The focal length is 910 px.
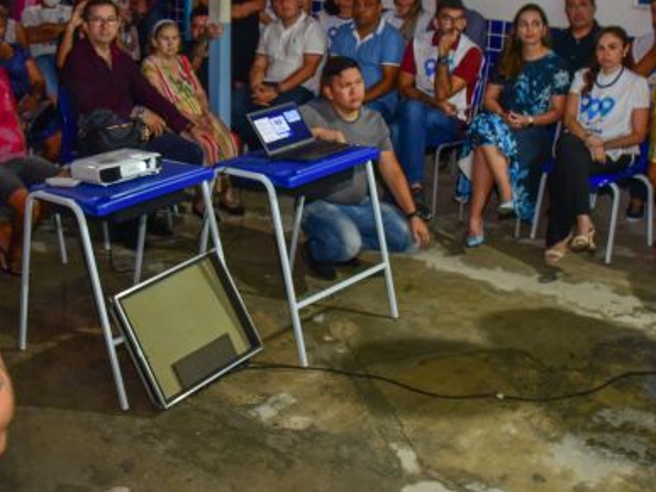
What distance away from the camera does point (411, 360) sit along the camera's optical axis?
13.7ft

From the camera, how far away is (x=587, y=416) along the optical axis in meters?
3.79

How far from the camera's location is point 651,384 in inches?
160

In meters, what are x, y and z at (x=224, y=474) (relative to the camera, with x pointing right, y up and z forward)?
(-0.38, -0.82, 3.32)

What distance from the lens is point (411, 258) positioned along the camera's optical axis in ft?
17.6

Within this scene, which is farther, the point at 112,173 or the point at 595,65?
the point at 595,65

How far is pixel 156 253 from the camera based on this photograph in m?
5.30

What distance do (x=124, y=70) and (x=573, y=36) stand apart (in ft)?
9.60

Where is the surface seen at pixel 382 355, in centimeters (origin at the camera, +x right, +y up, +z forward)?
(24, -49, 421)

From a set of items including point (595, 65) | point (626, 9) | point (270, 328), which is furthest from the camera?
point (626, 9)

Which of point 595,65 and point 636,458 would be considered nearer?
point 636,458

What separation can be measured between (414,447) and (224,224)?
8.65 ft

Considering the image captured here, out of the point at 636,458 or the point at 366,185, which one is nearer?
the point at 636,458

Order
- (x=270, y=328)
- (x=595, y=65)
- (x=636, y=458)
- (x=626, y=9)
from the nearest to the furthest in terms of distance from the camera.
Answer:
(x=636, y=458)
(x=270, y=328)
(x=595, y=65)
(x=626, y=9)

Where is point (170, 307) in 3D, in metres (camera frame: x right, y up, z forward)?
(-0.67, -0.26, 3.82)

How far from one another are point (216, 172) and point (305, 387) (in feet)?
3.36

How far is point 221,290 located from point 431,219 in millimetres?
2340

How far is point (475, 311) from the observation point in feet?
15.4

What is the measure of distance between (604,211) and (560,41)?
1.22 m

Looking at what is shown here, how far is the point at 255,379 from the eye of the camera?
3.98 m

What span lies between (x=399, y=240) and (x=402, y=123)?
4.76ft

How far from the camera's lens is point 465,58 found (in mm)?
6071

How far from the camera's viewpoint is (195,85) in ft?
18.8
